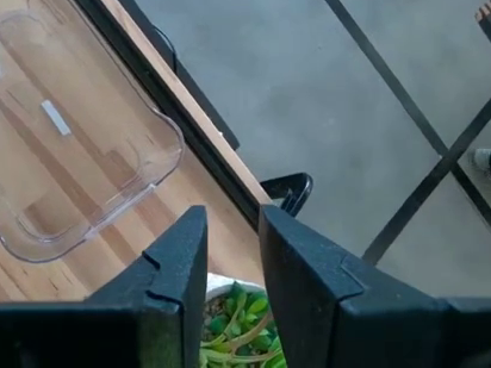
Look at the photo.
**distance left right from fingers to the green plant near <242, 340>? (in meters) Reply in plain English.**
Seen from the wrist camera, the green plant near <242, 340> is offset from the fingertips by 0.020 meters right.

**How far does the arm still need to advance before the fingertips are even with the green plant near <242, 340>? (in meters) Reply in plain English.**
In the gripper's forward direction, the gap from the tips to the green plant near <242, 340> measures 0.122 meters.

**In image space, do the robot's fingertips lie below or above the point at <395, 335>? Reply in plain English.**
The robot's fingertips appear above the point at <395, 335> in the picture.

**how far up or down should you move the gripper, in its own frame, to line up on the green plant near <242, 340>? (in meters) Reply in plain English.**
The up/down move of the end effector in its own frame that lines it up with the green plant near <242, 340> is 0.171 meters down.

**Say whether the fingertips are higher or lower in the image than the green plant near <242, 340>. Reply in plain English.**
The fingertips are higher in the image.

